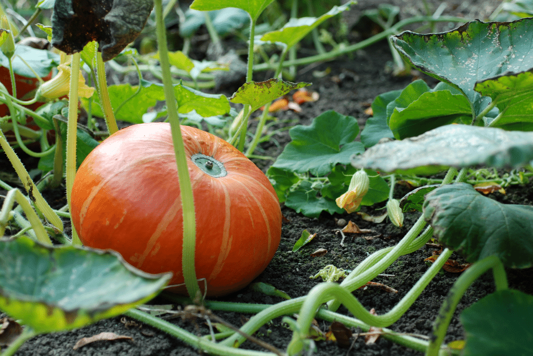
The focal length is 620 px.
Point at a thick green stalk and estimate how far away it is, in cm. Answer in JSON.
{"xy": [71, 138], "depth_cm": 77.6}
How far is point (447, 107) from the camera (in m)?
0.782
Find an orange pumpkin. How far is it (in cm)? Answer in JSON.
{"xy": [154, 206], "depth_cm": 71.0}
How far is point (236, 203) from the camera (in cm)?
74.4
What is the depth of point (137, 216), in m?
0.709
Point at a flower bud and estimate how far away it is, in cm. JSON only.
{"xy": [64, 83], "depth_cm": 87.5}
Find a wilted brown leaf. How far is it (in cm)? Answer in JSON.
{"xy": [100, 338], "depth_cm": 69.1}
